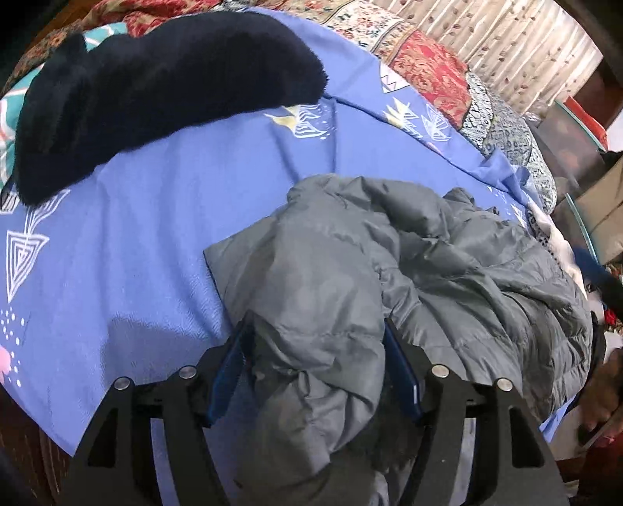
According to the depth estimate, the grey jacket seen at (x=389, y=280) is 13.4 cm from the camera.
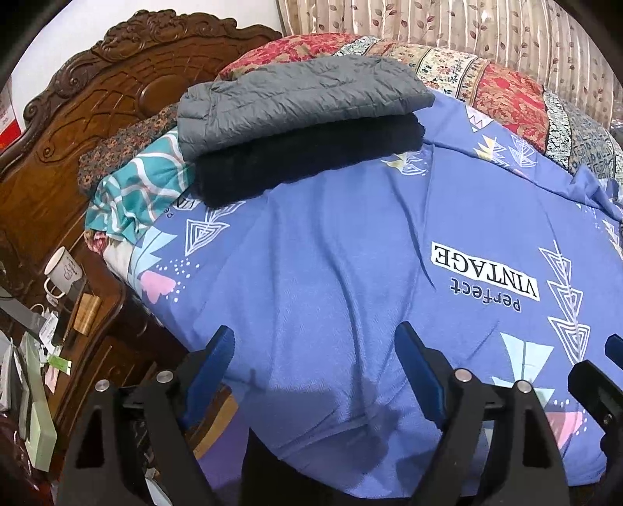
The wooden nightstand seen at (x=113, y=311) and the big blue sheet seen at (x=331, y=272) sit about 38.8 cm from each other.
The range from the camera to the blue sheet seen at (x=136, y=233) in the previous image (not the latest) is 15.0 cm.
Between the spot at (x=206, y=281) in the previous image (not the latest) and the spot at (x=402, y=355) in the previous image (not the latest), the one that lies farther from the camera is the spot at (x=206, y=281) in the previous image (not the latest).
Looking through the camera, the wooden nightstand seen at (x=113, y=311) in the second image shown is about 31.4 cm away.
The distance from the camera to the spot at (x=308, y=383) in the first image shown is 8.4 cm.
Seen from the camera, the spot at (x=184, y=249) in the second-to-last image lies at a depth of 15.7 cm.
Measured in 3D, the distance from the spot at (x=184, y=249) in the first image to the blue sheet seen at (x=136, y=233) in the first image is 4.8 cm.
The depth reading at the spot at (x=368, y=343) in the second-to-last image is 9.1 cm.
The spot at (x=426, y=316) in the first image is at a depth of 13.8 cm.
